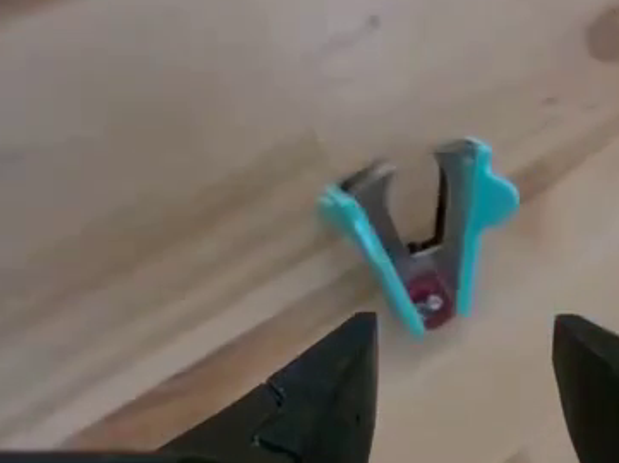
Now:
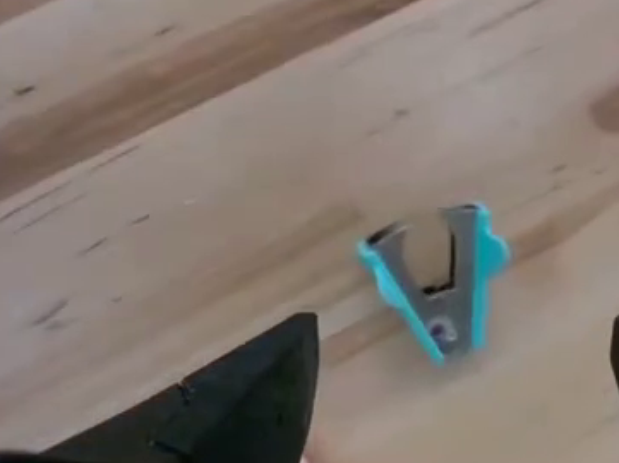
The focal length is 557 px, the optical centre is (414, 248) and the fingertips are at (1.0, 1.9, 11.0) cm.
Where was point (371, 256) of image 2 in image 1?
[347, 206]
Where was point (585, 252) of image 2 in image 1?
[575, 198]
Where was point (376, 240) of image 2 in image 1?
[351, 186]
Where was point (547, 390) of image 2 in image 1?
[530, 356]
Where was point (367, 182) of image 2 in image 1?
[334, 112]
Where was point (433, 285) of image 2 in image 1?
[416, 240]
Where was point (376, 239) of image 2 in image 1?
[351, 184]
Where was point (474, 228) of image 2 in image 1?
[468, 171]
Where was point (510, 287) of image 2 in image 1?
[497, 240]
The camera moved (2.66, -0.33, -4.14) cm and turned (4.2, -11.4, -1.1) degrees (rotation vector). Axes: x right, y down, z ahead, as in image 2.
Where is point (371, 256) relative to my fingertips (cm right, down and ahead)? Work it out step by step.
Same point in image 1: (347, 206)
Lens distortion: small
Without the rotation = (347, 206) rotated by (-4.2, 11.4, 1.1) degrees = (459, 247)
Disparity in x = 459 − 371 = 88 px
Pixels from centre = 459 − 414 = 45 px
Depth = (focal length × move right − pixels from centre × move ahead) / disparity = (557 × 2.66 − 45 × (-4.14)) / 88 = (1481.62 − (-186.3)) / 88 = 1667.92 / 88 = 19.0 cm
Right of the camera = (x − centre x) × depth / focal length = (371 − 414) × 19.0 / 557 = -1.5 cm
Down from the camera = (y − centre y) × depth / focal length = (256 − 248) × 19.0 / 557 = 0.3 cm
From the fingertips = (right, down, depth) − fingertips = (-1.5, 0.3, 19.0) − (1.0, 1.9, 11.0) = (-2.5, -1.6, 8.0) cm
Between the fingers? no
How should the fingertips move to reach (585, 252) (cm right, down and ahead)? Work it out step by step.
Same point in image 1: (575, 198)
Lens distortion: small
Without the rotation = (575, 198) rotated by (-4.2, 11.4, 1.1) degrees = (704, 241)
Disparity in x = 704 − 585 = 119 px
Pixels from centre = 704 − 414 = 290 px
Depth = (focal length × move right − pixels from centre × move ahead) / disparity = (557 × 2.66 − 290 × (-4.14)) / 119 = (1481.62 − (-1200.6)) / 119 = 2682.22 / 119 = 22.5 cm
Right of the camera = (x − centre x) × depth / focal length = (585 − 414) × 22.5 / 557 = 6.9 cm
Down from the camera = (y − centre y) × depth / focal length = (252 − 248) × 22.5 / 557 = 0.2 cm
From the fingertips = (right, down, depth) − fingertips = (6.9, 0.2, 22.5) − (1.0, 1.9, 11.0) = (5.9, -1.7, 11.5) cm
Between the fingers? no
